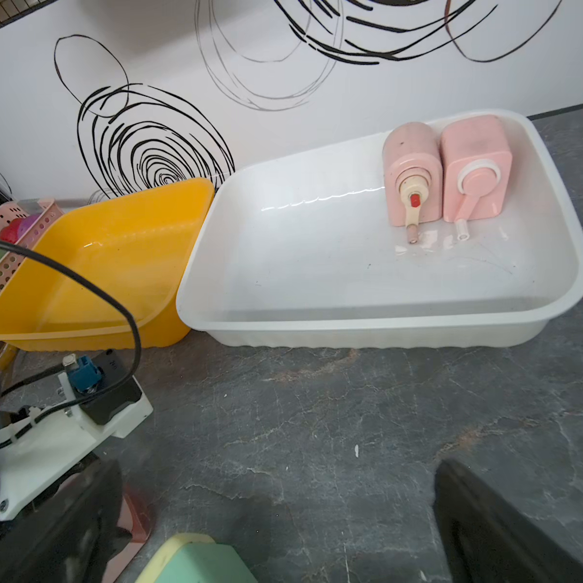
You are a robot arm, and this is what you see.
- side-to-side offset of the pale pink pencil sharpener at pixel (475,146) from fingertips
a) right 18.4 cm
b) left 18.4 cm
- a
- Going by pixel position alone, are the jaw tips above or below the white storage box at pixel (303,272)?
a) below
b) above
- a
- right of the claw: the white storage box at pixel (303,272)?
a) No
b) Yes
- b
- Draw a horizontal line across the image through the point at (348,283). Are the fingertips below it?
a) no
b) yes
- b
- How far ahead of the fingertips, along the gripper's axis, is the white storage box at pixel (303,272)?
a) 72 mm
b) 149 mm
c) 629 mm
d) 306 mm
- d
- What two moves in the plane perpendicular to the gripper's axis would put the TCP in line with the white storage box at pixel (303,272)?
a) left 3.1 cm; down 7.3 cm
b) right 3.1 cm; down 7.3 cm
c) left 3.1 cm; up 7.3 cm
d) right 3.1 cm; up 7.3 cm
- b
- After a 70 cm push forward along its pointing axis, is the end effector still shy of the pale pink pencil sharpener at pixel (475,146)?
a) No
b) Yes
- a
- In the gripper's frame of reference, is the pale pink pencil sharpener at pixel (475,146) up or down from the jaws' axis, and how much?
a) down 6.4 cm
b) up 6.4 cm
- b
